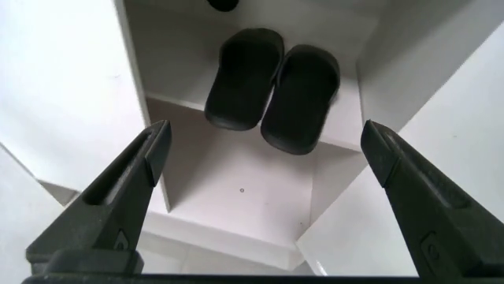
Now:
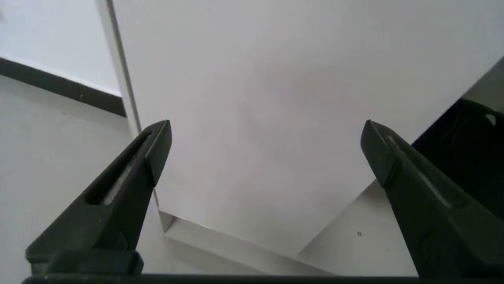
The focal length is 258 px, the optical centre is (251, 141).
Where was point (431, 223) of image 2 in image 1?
on the gripper
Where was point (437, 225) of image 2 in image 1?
on the gripper
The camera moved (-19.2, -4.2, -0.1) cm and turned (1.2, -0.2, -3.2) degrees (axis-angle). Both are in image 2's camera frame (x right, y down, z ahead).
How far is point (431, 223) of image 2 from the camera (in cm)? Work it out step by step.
Match in image 1: it moves with the camera, so can't triangulate
Depth by eye ≈ 7.6 cm
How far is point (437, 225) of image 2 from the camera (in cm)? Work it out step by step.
Match in image 1: it moves with the camera, so can't triangulate
Depth by eye ≈ 7.4 cm
